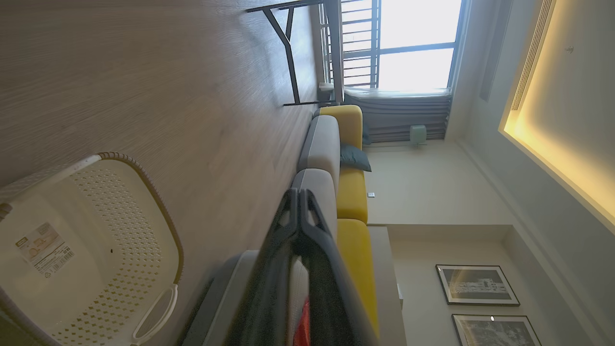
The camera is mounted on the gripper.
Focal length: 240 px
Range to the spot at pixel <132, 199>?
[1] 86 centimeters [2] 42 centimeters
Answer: 2
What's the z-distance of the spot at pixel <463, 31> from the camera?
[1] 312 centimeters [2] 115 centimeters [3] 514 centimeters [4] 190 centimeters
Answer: 1
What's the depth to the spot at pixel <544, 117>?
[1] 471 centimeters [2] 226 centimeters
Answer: 2
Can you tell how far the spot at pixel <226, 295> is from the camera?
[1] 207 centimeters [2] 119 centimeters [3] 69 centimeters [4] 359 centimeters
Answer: 3
